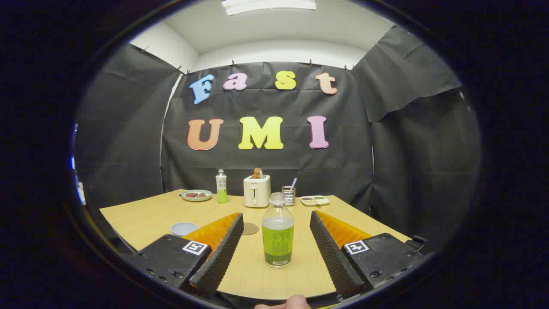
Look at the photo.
the point at (x=373, y=225) range from camera (cm): 35.0
nearest to cam (the point at (x=367, y=227)|the point at (x=332, y=177)): point at (x=367, y=227)
3D dist the point at (x=367, y=227) to the point at (x=298, y=231) (cm): 25.1
the point at (x=298, y=231) observed depth (cm): 39.9
sensor-to-point at (x=279, y=111) distance (cm): 101.5
the point at (x=363, y=198) depth value (cm): 84.3
